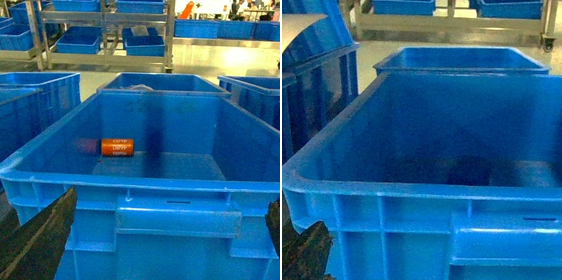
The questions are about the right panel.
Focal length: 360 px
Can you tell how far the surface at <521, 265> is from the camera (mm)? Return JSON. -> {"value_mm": 202}
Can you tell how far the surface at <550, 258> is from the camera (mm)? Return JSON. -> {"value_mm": 199}
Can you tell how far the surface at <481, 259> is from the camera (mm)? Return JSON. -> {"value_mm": 202}
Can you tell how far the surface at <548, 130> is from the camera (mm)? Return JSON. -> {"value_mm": 607}
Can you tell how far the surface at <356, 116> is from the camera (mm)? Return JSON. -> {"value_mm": 373}
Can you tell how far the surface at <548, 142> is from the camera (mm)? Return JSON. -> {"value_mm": 613}
